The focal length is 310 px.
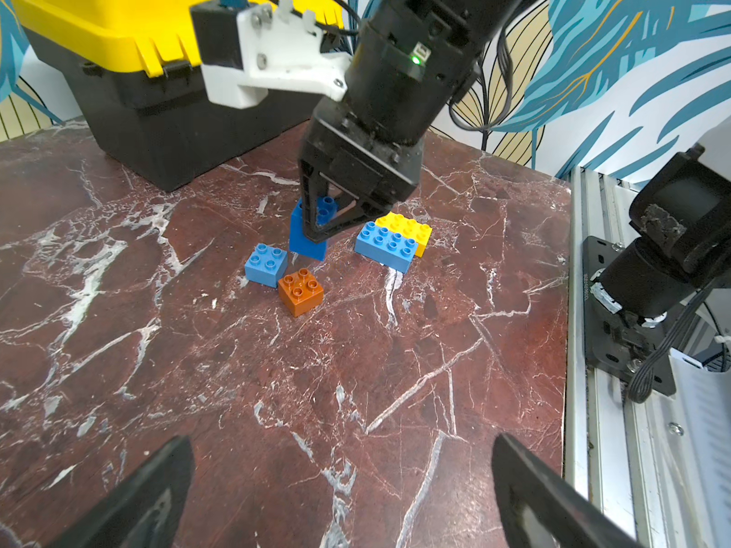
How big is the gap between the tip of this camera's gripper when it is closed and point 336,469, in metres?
0.142

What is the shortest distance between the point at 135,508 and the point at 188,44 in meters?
0.353

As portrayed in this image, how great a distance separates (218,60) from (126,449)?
0.783 ft

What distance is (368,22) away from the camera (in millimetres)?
156

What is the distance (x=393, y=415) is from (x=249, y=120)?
0.394 metres

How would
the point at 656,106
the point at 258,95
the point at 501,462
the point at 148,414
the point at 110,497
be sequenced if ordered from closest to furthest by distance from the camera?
the point at 110,497, the point at 501,462, the point at 258,95, the point at 148,414, the point at 656,106

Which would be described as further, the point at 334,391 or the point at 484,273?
the point at 484,273

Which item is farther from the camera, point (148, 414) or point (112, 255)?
point (112, 255)

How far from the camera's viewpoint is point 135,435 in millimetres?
200

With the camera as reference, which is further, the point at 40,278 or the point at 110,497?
the point at 40,278

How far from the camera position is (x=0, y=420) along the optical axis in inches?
7.39

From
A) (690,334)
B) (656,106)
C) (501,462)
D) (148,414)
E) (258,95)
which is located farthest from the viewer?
(656,106)

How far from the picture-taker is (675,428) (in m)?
0.282

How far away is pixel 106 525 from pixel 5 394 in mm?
249

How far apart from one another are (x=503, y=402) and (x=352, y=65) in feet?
0.863

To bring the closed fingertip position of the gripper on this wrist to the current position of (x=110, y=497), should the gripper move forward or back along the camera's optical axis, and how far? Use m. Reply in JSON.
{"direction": "back", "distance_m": 0.031}

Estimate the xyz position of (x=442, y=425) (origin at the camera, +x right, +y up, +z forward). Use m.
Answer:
(0.059, -0.111, 0.248)

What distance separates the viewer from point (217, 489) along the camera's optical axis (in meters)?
0.192

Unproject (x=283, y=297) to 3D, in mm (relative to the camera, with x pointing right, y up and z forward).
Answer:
(-78, -21, 287)

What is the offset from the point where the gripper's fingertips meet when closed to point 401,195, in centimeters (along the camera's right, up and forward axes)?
(2.8, 9.1, 8.1)

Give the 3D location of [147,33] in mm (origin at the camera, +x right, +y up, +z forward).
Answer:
(-190, 197, 250)

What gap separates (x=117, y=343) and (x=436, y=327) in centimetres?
28.0

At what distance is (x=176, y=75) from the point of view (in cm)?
28.1

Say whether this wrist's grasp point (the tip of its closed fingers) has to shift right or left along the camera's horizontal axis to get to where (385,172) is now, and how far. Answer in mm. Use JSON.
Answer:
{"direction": "right", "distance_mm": 18}

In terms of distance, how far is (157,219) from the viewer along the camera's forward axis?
1.078 ft

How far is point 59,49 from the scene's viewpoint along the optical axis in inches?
10.54

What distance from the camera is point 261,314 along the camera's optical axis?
278 mm
